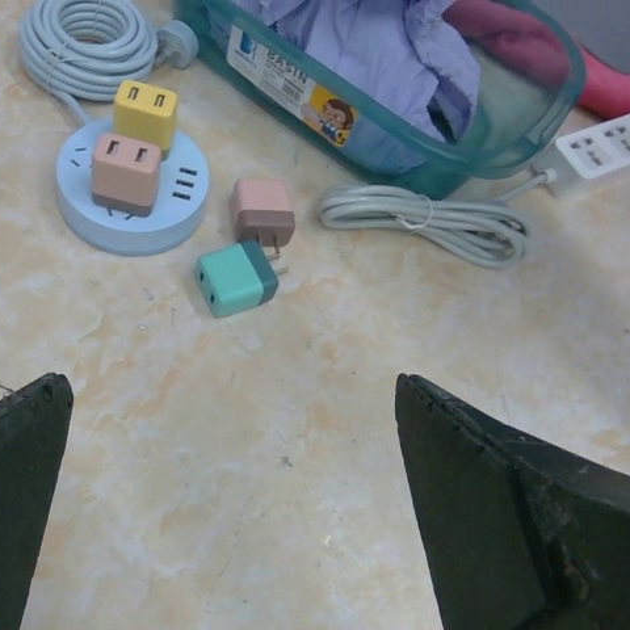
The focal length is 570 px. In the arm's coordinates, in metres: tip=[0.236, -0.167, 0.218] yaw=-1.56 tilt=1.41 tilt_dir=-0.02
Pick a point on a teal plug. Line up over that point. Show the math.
Teal plug: pixel (235, 272)
Where the gripper would land: (176, 531)
Gap right in the image ≈ 0.031 m
Gap up in the image ≈ 0.161 m
Image right, in the arm's axes = (cos(yaw), sin(yaw)) = (cos(-1.56), sin(-1.56)) = (0.011, -1.000)
Image up, in the arm's axes = (-sin(yaw), cos(yaw)) = (1.000, 0.011)
Move = gap right × image right + gap up × image up = 0.031 × (0.011, -1.000) + 0.161 × (1.000, 0.011) = (0.161, -0.029) m
Target = tip + move = (0.236, -0.167) + (0.161, -0.029) = (0.397, -0.196) m
Distance to move = √(0.161² + (-0.029)²) = 0.164 m
Lined up to begin with (within 0.02 m)? 0.164 ≥ 0.02, so no
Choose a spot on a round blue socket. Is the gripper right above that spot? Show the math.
Round blue socket: pixel (126, 235)
Where the gripper would land: (176, 531)
Gap right in the image ≈ -0.044 m
Gap up in the image ≈ 0.182 m
Image right, in the arm's axes = (cos(yaw), sin(yaw)) = (cos(-1.56), sin(-1.56)) = (0.011, -1.000)
Image up, in the arm's axes = (-sin(yaw), cos(yaw)) = (1.000, 0.011)
Move = gap right × image right + gap up × image up = -0.044 × (0.011, -1.000) + 0.182 × (1.000, 0.011) = (0.182, 0.046) m
Target = tip + move = (0.236, -0.167) + (0.182, 0.046) = (0.418, -0.121) m
Distance to move = √(0.182² + 0.046²) = 0.188 m
Lined up (within 0.02 m)? 0.188 ≥ 0.02, so no
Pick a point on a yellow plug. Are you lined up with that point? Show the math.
Yellow plug: pixel (146, 104)
Where the gripper would land: (176, 531)
Gap right in the image ≈ -0.037 m
Gap up in the image ≈ 0.251 m
Image right, in the arm's axes = (cos(yaw), sin(yaw)) = (cos(-1.56), sin(-1.56)) = (0.011, -1.000)
Image up, in the arm's axes = (-sin(yaw), cos(yaw)) = (1.000, 0.011)
Move = gap right × image right + gap up × image up = -0.037 × (0.011, -1.000) + 0.251 × (1.000, 0.011) = (0.251, 0.040) m
Target = tip + move = (0.236, -0.167) + (0.251, 0.040) = (0.487, -0.127) m
Distance to move = √(0.251² + 0.040²) = 0.254 m
Lined up (within 0.02 m)? 0.254 ≥ 0.02, so no
